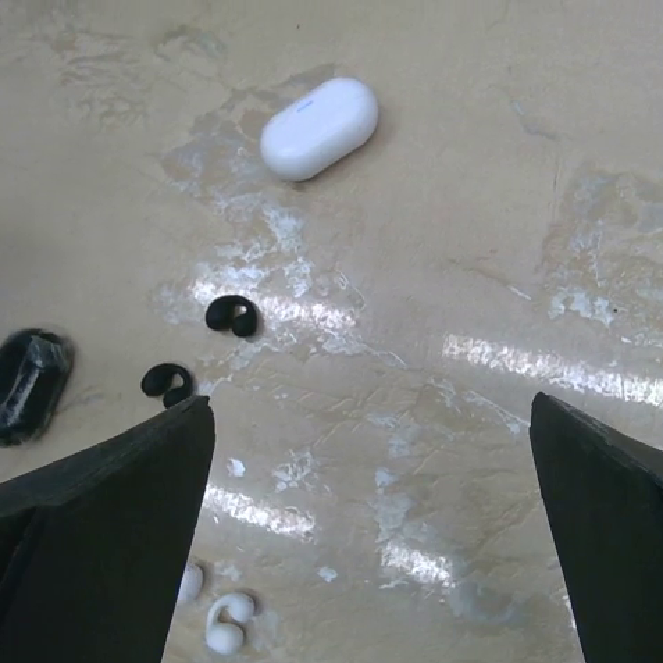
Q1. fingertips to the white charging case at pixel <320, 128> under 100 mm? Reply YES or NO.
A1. NO

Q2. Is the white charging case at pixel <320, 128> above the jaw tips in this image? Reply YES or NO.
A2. YES.

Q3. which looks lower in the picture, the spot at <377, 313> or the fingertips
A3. In the picture, the fingertips appear lower than the spot at <377, 313>.

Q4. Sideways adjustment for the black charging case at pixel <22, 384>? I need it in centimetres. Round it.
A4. About 19 cm left, I think.

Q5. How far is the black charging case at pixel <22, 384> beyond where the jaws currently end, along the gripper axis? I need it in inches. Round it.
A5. It's 3 in.

